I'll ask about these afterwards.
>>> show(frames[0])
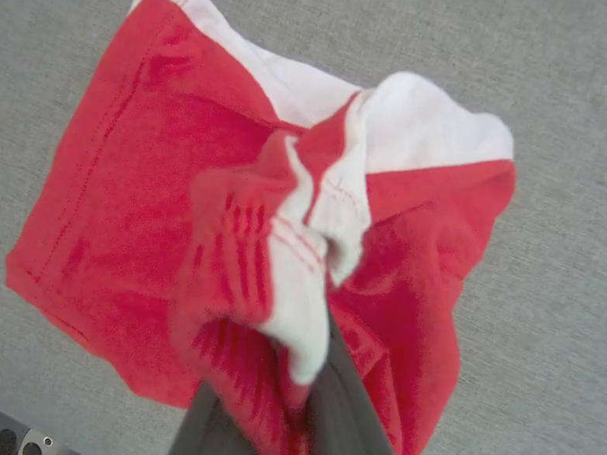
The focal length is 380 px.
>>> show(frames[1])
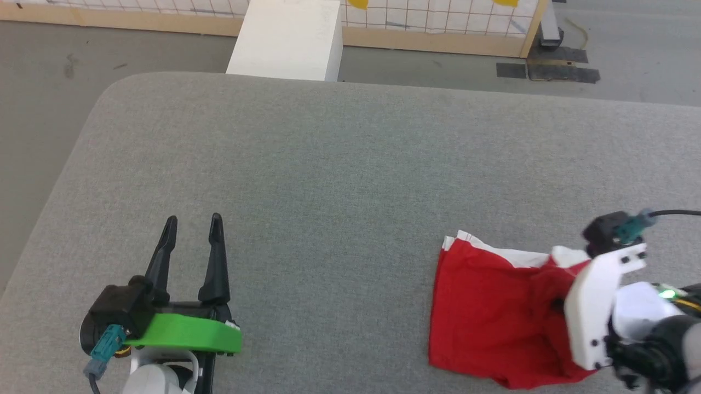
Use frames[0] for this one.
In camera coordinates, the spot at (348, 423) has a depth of 2.4 in.
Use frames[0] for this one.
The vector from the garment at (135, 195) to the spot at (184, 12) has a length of 3.1 in.
